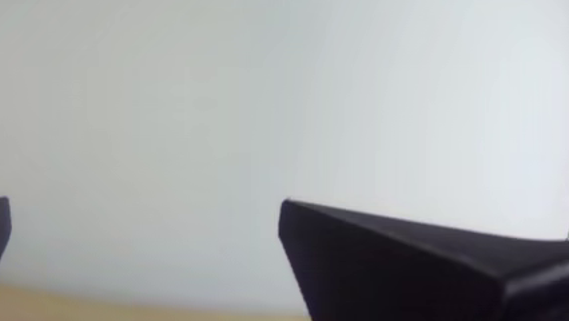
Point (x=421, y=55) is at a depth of 829 mm.
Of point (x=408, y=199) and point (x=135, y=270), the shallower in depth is point (x=135, y=270).
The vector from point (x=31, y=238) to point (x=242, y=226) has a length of 326 mm.
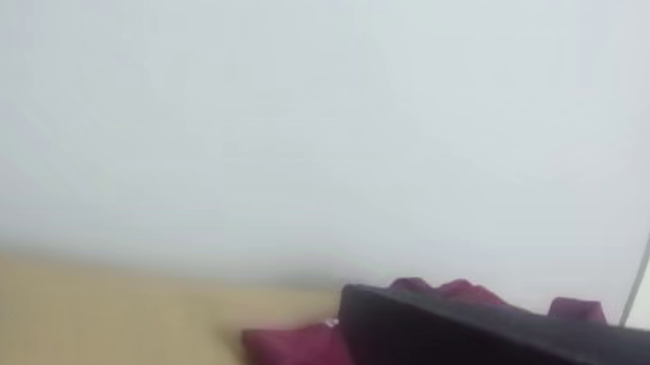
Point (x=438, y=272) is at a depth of 731 mm.
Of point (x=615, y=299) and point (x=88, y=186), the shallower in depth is point (x=88, y=186).
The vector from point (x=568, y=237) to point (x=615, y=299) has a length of 154 mm.
